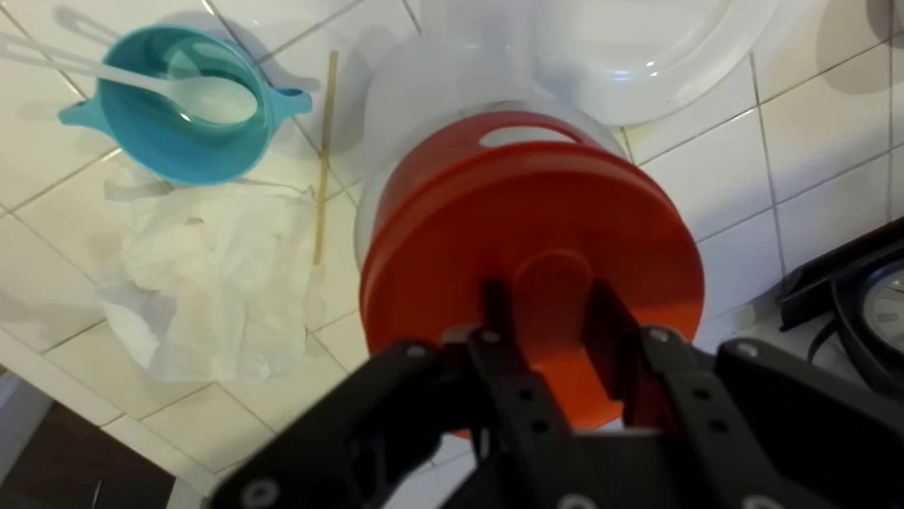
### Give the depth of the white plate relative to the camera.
around 0.390m

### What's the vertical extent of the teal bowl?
around 0.064m

